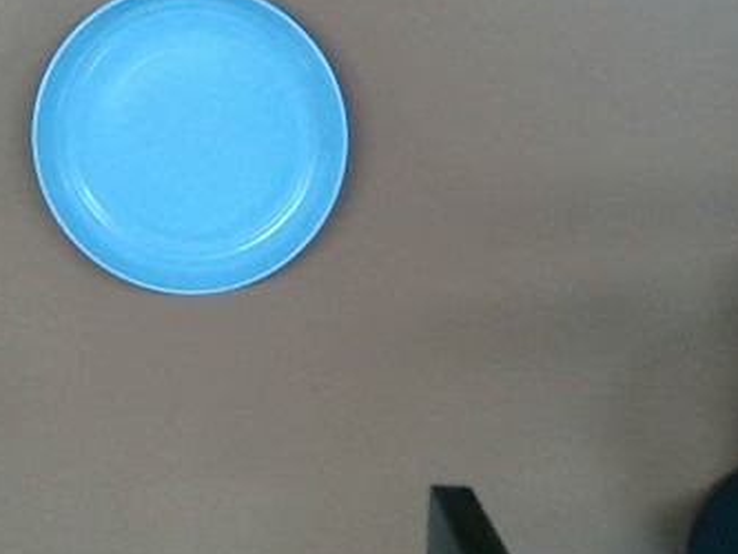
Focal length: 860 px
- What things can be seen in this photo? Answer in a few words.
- A blue plate, a dark gripper finger, and part of a dark rounded object.
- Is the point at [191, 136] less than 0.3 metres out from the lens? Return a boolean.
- False
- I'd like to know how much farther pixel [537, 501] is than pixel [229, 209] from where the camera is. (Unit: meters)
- 0.096 metres
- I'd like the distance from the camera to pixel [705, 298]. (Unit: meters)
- 0.628 metres
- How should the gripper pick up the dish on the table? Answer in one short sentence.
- Grip it gently by the rim and keep it level as you lift.
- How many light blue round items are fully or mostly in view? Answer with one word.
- One
